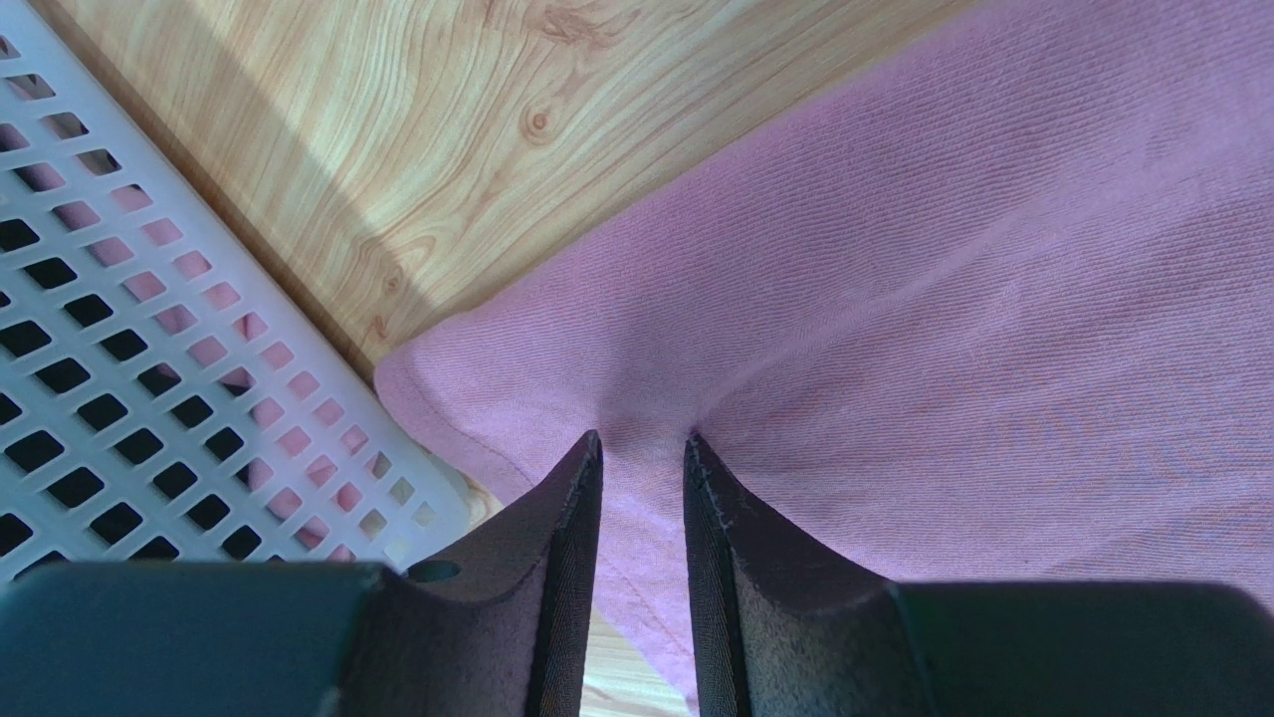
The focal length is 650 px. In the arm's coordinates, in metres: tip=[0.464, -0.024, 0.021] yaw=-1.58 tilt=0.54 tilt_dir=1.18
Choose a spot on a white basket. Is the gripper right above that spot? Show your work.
White basket: at (210, 345)
Going straight down, the gripper lands at: (644, 445)
Error right in the picture ≈ -0.109 m
Error up in the picture ≈ 0.009 m
Picture right, in the arm's axes = (cos(yaw), sin(yaw)) = (cos(-1.58), sin(-1.58)) = (-0.009, -1.000)
Picture up, in the arm's axes = (-sin(yaw), cos(yaw)) = (1.000, -0.009)
Move = error right × picture right + error up × picture up = -0.109 × (-0.009, -1.000) + 0.009 × (1.000, -0.009) = (0.010, 0.109) m
Target = tip + move = (0.464, -0.024) + (0.010, 0.109) = (0.474, 0.085) m
Length of the move = √(0.010² + 0.109²) = 0.109 m
Lined up (within 0.02 m)? 0.109 ≥ 0.02, so no
